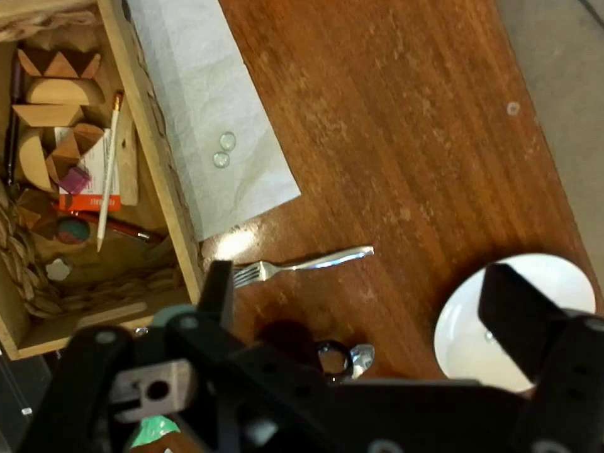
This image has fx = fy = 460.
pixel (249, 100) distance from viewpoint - 49.7 centimetres
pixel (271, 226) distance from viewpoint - 55.4 centimetres
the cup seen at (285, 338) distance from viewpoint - 57.2 centimetres
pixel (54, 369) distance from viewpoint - 51.5 centimetres
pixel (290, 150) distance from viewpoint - 52.5 centimetres
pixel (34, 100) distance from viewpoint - 43.1 centimetres
